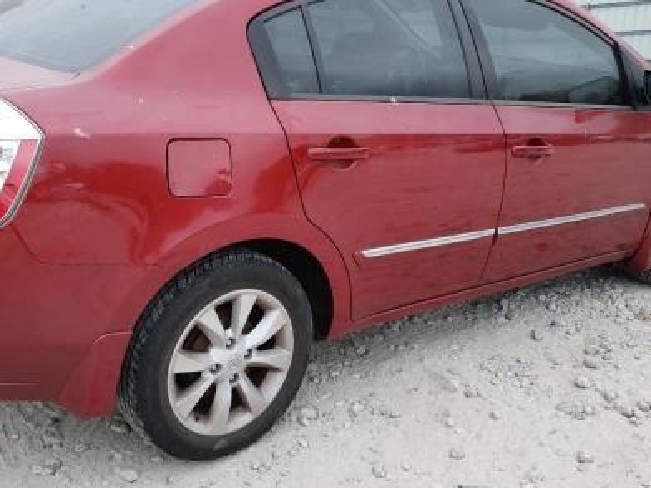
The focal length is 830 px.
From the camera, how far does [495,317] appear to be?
4059 millimetres

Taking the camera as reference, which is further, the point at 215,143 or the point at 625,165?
the point at 625,165

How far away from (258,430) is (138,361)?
0.58 meters

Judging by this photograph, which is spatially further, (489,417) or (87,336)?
(489,417)

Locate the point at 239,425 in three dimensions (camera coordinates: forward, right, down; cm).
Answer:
(285, -29, 61)

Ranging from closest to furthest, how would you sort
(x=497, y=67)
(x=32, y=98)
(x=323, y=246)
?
(x=32, y=98), (x=323, y=246), (x=497, y=67)

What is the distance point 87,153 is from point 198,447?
1.06 m

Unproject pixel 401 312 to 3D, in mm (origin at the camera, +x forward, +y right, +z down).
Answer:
(3281, 293, 266)

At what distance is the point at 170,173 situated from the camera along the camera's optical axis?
2.41 metres

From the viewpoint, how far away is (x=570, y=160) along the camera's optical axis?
3.60m

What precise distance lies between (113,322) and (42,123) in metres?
0.61

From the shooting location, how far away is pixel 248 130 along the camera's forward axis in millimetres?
2562

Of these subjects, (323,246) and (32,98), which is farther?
(323,246)

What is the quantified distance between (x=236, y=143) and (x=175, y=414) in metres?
0.88

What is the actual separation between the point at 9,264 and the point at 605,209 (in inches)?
108

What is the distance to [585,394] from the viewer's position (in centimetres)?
343

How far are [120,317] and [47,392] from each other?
302 millimetres

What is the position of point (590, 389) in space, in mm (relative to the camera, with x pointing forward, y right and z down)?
(3474, 1073, 586)

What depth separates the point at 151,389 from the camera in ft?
8.40

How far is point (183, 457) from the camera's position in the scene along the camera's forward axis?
9.00 ft

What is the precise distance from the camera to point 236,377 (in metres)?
2.78

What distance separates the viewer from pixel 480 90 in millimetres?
3282

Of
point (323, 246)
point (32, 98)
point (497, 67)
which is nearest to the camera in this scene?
point (32, 98)
